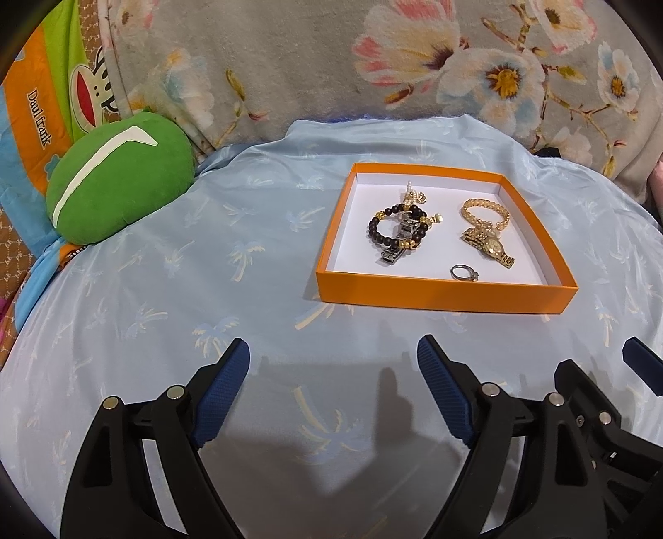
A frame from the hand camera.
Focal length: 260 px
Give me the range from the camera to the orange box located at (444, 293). About 0.157 m.
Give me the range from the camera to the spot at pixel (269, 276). About 0.215 m.
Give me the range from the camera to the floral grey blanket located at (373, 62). About 0.307 m.
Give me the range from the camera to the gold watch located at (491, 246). About 0.202 m.
